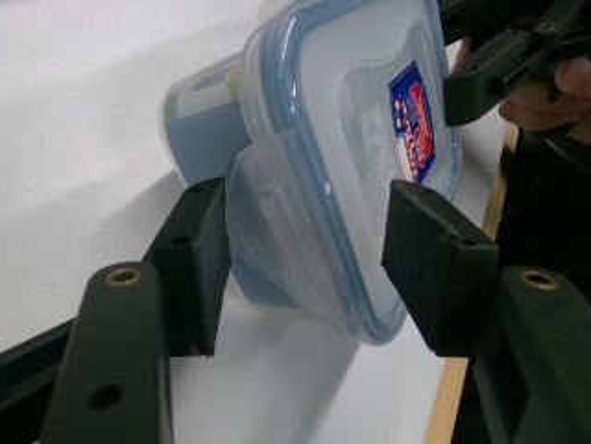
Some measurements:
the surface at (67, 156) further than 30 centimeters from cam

no

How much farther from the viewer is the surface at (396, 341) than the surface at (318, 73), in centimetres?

7.8 centimeters more distance.

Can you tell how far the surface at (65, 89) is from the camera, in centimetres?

I'd say 13.6 centimeters.

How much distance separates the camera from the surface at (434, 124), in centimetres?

It's roughly 15.8 centimeters from the lens.

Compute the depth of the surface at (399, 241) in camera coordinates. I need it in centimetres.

That's 9.6 centimeters.

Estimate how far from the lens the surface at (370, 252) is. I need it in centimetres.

Looks like 10.8 centimeters.

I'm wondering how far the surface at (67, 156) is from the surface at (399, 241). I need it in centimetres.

The distance is about 10.6 centimeters.

